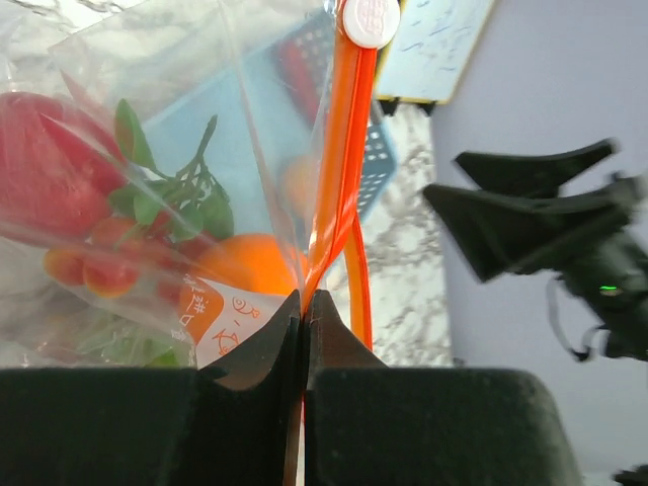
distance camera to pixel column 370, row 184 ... 54.9 centimetres
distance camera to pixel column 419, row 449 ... 2.9 centimetres
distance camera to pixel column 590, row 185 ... 69.2 centimetres
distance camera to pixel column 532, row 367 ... 83.2 centimetres
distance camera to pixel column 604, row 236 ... 24.4 centimetres
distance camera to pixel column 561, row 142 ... 70.1 centimetres
